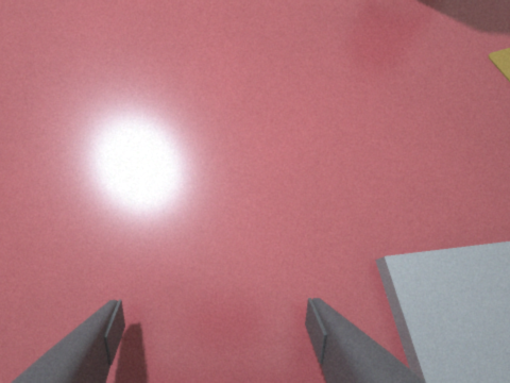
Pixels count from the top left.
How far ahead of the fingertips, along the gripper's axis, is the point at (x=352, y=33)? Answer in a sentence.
Along the gripper's pointing direction, the point at (x=352, y=33) lies ahead of the fingertips by 11.8 cm.
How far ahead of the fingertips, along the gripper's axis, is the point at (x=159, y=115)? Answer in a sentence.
Along the gripper's pointing direction, the point at (x=159, y=115) lies ahead of the fingertips by 8.1 cm.
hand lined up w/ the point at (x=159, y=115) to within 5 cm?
No
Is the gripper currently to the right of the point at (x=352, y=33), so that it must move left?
No
